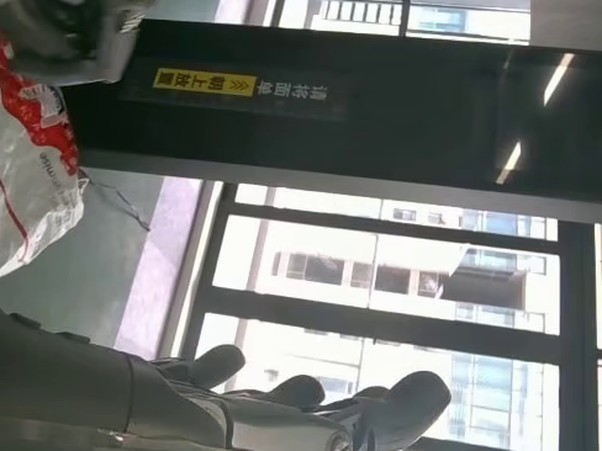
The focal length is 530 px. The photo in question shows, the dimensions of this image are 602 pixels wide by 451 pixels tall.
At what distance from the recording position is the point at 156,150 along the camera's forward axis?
1.490ft

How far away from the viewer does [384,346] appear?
270.3 centimetres

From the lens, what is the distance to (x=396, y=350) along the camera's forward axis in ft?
8.805

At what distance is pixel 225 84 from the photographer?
0.472 m

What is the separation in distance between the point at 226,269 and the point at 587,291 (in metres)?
1.889

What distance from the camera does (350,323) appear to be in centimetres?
278.6

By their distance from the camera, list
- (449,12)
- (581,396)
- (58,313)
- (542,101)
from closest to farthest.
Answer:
(542,101) < (58,313) < (581,396) < (449,12)

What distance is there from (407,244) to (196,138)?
256.8 centimetres

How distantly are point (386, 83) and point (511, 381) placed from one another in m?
2.413

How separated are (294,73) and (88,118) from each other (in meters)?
0.185

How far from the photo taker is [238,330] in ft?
9.368

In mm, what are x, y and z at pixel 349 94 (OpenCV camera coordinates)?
(42, -111, 458)

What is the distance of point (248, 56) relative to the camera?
19.00 inches

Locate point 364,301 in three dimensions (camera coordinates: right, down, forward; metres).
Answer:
(0.340, 0.408, 2.826)

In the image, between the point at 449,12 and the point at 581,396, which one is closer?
the point at 581,396

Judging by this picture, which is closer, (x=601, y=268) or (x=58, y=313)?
(x=58, y=313)

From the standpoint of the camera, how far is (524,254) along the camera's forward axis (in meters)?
2.770

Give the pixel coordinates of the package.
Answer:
(16, 160)
